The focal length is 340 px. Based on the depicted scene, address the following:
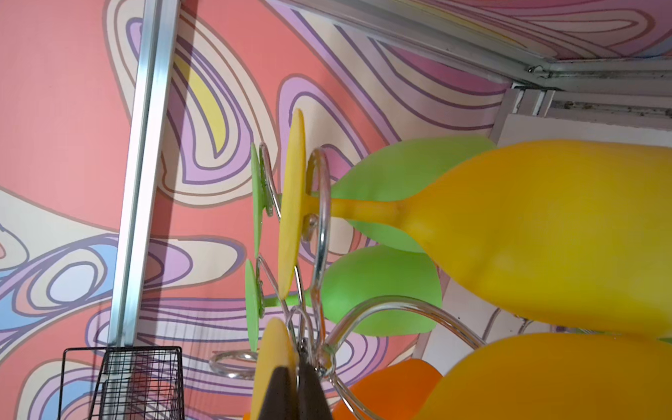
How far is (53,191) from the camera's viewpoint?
34.1cm

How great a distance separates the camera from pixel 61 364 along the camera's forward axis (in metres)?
0.412

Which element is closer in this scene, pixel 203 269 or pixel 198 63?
pixel 198 63

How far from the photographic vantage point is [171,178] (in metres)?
0.385

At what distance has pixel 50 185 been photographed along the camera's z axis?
33.8 cm

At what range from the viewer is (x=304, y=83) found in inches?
16.00

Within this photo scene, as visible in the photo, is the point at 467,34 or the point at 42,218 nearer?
the point at 42,218

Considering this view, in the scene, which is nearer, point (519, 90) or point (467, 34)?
point (467, 34)

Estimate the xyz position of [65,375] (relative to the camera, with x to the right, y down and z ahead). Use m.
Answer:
(-0.370, 0.212, 0.419)

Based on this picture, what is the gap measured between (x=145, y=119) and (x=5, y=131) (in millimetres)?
152

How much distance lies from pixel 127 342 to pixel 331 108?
0.371 metres

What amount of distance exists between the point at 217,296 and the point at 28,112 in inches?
11.94

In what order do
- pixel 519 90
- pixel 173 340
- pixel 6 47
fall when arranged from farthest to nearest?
1. pixel 519 90
2. pixel 173 340
3. pixel 6 47

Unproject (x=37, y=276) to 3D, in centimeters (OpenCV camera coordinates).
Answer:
(-36.6, 7.7, 36.5)

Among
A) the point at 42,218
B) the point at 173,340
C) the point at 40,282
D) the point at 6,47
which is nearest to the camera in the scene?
the point at 6,47

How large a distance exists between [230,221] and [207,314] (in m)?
0.136

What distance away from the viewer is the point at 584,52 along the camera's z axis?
0.431 metres

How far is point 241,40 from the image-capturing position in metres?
0.362

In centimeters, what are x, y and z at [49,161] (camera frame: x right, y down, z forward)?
(-32.1, -5.1, 33.0)

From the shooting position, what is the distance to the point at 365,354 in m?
0.589

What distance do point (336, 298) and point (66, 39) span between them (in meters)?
0.361

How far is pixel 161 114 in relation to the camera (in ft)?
1.055

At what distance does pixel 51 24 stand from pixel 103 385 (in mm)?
390
